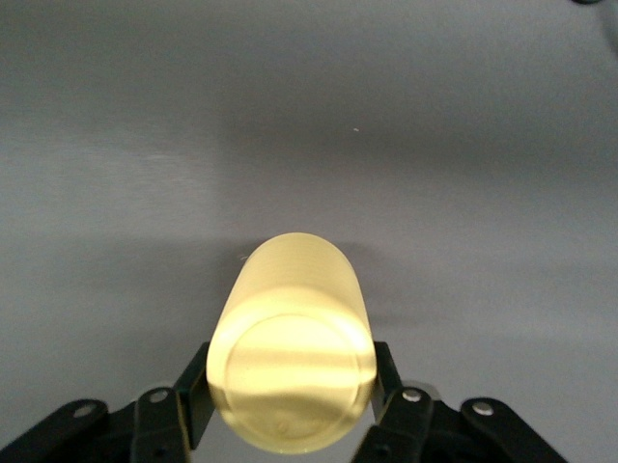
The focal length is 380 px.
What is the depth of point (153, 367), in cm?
24.0
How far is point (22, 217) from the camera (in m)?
0.23
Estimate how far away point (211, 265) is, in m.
0.24
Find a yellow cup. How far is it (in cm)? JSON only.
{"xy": [291, 364], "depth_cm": 12.8}
